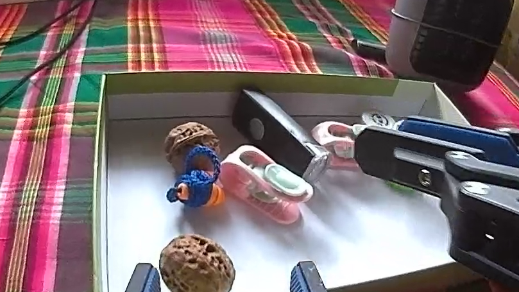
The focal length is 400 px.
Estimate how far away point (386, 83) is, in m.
0.262
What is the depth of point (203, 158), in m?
0.199
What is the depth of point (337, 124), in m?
0.235
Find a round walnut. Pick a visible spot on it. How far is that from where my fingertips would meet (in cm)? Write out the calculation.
Where the fingertips would meet: at (223, 275), depth: about 13.1 cm
Round walnut: at (190, 134), depth: about 20.6 cm
Forward = object depth - fingertip depth = 20.6 - 13.1 = 7.5 cm
Right of the fingertips: about -1.7 cm
Down from the fingertips: about -5.4 cm
Straight-line distance = sqrt(forward^2 + right^2 + down^2) = sqrt(7.5^2 + (-1.7)^2 + (-5.4)^2) = 9.4 cm
